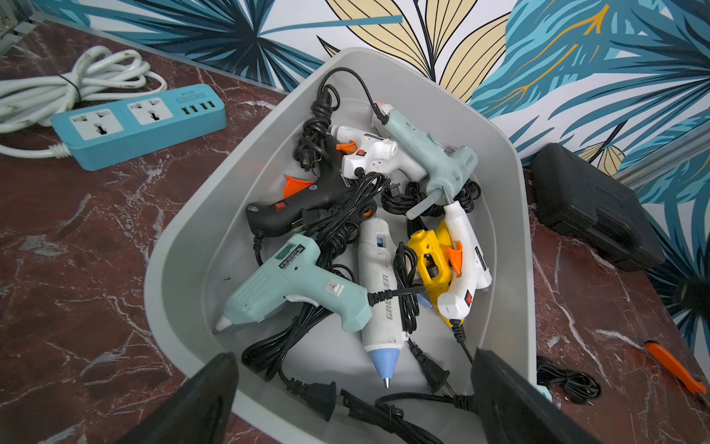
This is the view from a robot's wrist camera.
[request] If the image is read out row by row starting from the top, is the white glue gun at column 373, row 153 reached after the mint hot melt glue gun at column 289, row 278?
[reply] No.
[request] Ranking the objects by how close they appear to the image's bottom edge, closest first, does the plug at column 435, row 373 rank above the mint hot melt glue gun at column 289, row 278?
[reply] Yes.
